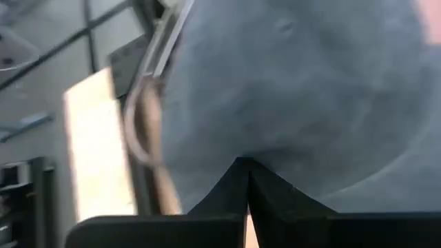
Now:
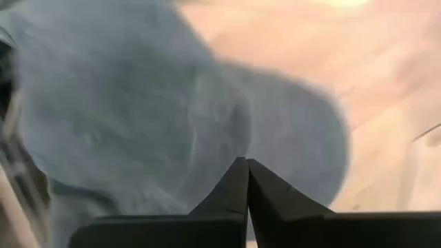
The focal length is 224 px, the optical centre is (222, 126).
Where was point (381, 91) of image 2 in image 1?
out of view
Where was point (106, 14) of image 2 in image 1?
out of view
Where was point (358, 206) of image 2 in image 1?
out of view
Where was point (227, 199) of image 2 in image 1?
on the gripper
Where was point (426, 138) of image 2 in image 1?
out of view
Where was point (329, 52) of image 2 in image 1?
out of view
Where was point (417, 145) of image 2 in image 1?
out of view
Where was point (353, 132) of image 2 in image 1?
out of view
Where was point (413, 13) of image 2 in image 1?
out of view
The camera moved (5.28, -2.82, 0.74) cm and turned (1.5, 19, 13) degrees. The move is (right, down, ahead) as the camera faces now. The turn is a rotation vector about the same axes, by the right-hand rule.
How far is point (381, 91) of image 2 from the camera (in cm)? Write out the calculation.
Same point in image 1: out of view, so can't triangulate
Estimated depth ≈ 20.2 cm
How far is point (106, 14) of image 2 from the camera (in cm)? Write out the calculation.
Same point in image 1: out of view, so can't triangulate
Estimated depth ≈ 20.8 cm
